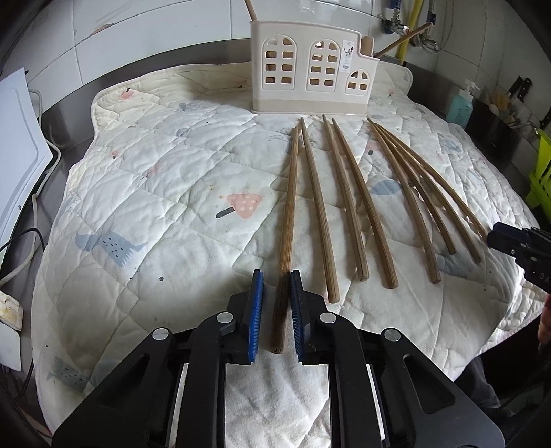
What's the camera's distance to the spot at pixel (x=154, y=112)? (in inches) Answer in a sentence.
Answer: It's roughly 11.8 in from the lens.
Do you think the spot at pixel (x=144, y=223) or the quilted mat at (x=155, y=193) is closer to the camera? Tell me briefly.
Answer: Going with the spot at pixel (x=144, y=223).
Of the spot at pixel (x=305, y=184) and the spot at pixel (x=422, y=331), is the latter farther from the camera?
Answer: no
